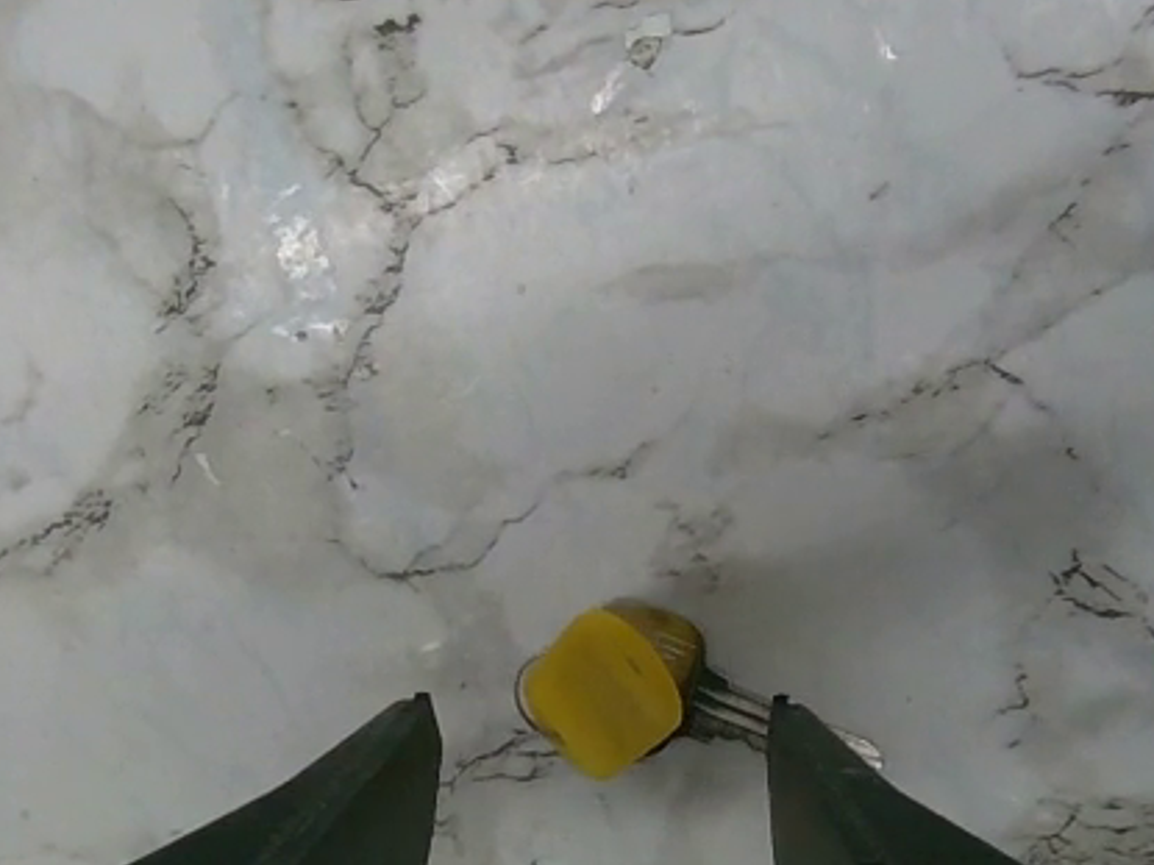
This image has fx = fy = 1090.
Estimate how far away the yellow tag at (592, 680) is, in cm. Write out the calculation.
Real size: about 2.3 cm
Edges: (558, 640), (649, 749)
Apparent size = sqrt((649 - 558)^2 + (749 - 640)^2) = 142 px
Distance from the camera = focal length * real size / apparent size = 1090 * 2.3 / 142 = 17.7 cm
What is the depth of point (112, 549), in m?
0.20
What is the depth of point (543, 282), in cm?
16.6
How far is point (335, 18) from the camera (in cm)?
16.0
